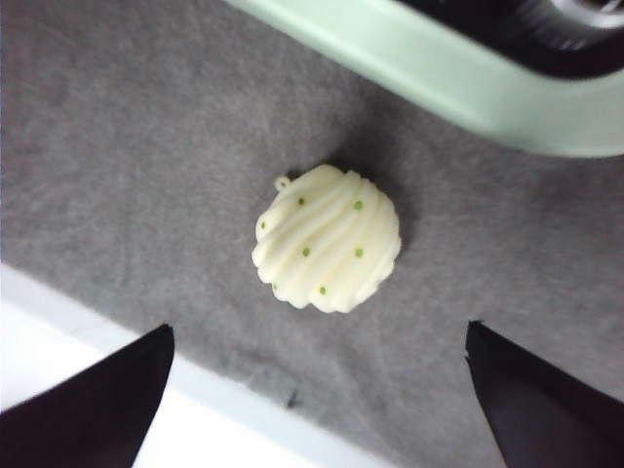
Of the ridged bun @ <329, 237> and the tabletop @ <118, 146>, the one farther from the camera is the tabletop.
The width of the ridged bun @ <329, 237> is 5.3 cm.
